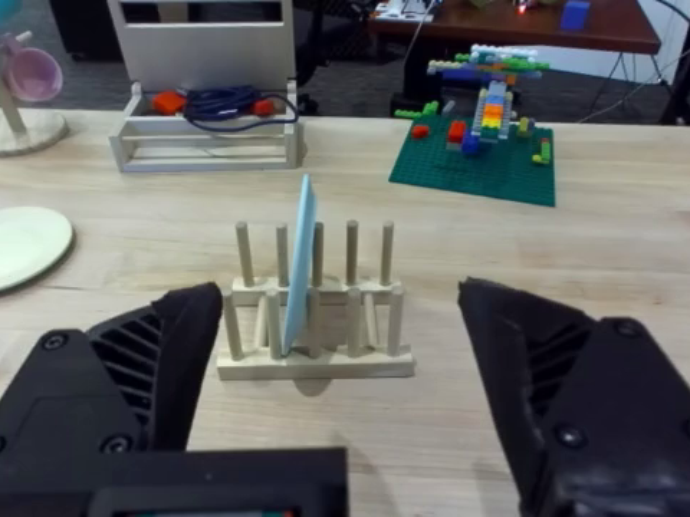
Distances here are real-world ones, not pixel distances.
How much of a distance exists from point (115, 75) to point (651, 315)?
2.978 meters

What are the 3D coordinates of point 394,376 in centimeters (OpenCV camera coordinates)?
(3.2, 7.8, 34.8)

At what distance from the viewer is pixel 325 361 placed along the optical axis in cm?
34.0

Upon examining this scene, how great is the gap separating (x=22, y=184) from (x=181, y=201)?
17.0 centimetres

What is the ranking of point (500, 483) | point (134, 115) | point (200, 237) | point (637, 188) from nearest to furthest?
point (500, 483) → point (200, 237) → point (637, 188) → point (134, 115)

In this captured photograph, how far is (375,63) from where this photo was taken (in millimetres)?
2732

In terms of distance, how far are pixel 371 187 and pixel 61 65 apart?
3.033m

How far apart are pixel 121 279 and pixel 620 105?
8.198 ft

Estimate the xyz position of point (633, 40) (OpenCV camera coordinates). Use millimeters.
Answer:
(645, -489, 1180)

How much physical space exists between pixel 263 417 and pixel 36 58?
49.9 centimetres

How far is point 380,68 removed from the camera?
267.9 centimetres

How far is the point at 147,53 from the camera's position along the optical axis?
0.558m

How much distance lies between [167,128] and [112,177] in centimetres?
7.5

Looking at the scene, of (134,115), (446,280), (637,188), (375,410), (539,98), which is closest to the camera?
(375,410)

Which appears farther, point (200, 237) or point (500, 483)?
point (200, 237)

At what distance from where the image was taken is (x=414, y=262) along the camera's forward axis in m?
0.437

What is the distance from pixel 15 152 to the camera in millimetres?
563

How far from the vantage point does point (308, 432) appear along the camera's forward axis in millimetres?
317

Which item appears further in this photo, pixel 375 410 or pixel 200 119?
pixel 200 119

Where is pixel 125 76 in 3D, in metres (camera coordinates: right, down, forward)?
(-1.168, -0.970, 2.767)

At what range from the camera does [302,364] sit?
33.8 centimetres

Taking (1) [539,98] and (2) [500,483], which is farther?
(1) [539,98]

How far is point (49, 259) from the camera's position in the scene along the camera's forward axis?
0.429 m
